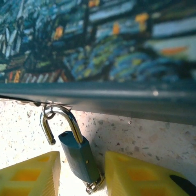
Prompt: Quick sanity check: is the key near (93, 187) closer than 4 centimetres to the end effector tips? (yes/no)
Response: Yes

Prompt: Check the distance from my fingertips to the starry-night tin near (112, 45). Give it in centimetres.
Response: Distance is 7.9 centimetres.

